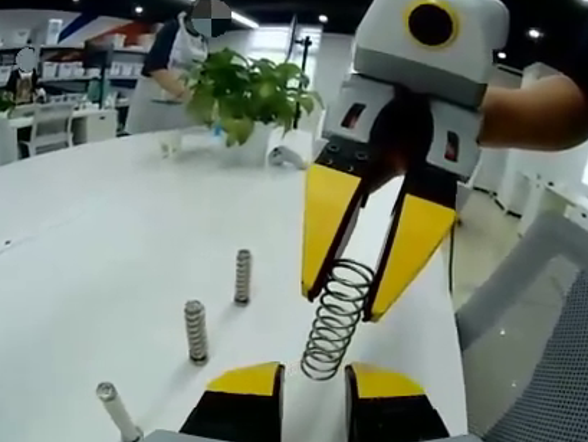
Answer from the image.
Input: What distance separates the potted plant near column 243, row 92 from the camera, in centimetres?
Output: 75.2 centimeters
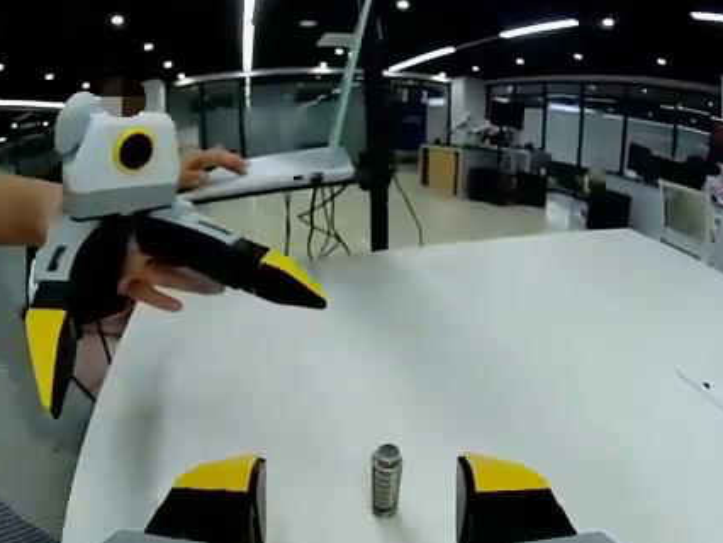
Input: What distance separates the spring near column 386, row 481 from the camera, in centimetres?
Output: 16.6 centimeters
